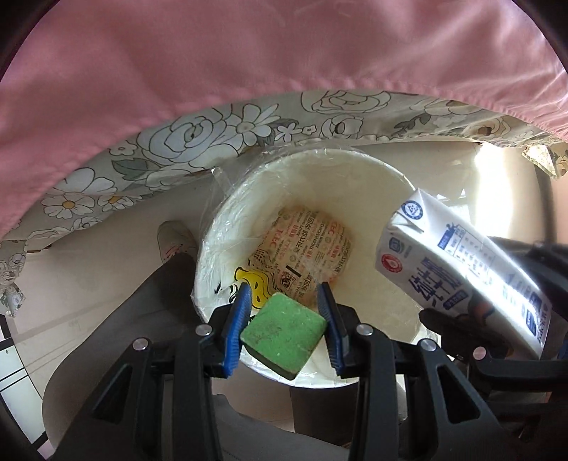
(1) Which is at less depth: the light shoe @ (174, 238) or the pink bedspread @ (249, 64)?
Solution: pink bedspread
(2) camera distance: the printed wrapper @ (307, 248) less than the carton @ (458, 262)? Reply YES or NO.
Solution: NO
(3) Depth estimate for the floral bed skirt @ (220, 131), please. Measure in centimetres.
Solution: 13.8
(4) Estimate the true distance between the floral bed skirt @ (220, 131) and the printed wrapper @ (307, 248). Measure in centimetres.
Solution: 35.9
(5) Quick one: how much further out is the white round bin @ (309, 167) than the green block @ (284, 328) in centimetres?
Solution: 12.5
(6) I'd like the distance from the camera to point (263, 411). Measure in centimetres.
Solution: 52.1
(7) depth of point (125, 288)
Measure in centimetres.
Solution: 47.4
